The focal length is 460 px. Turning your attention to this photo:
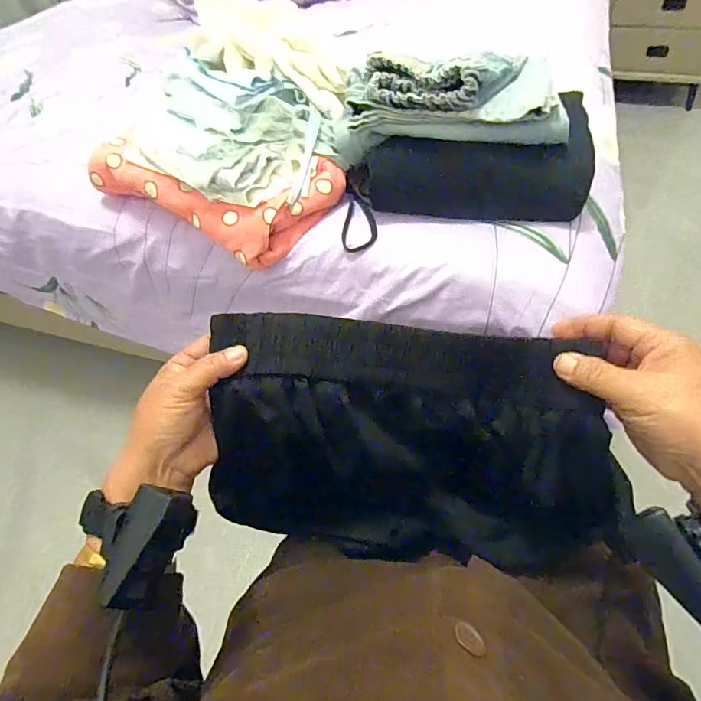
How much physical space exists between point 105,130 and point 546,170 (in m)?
0.784

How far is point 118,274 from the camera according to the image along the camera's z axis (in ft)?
2.562

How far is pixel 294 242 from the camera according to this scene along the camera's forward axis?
2.090 feet

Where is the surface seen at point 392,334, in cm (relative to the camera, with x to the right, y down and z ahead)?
(3.3, -1.3, 35.2)

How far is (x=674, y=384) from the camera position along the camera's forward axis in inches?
10.27

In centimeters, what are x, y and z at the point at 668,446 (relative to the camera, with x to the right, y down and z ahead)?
(18.0, 5.4, 25.8)

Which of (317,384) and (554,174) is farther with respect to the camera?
(554,174)

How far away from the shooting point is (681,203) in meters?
1.560

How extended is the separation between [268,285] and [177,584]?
0.419 meters

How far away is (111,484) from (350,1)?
1.484 meters

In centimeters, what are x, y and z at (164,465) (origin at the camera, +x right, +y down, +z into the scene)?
(-13.0, 8.0, 31.9)

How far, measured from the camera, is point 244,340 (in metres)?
0.345

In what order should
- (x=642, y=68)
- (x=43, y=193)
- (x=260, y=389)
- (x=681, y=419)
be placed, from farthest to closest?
(x=642, y=68) → (x=43, y=193) → (x=260, y=389) → (x=681, y=419)

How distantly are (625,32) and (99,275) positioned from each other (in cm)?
208.3

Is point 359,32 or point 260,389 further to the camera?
point 359,32

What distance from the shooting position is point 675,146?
5.426ft

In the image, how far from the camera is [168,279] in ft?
2.405

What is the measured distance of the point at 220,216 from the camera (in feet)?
1.992

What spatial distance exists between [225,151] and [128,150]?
173 mm

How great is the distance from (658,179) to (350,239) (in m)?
1.597

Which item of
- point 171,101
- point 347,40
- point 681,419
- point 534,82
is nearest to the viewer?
point 681,419

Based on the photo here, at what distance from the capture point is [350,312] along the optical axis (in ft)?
2.091

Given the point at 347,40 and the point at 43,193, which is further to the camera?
the point at 347,40
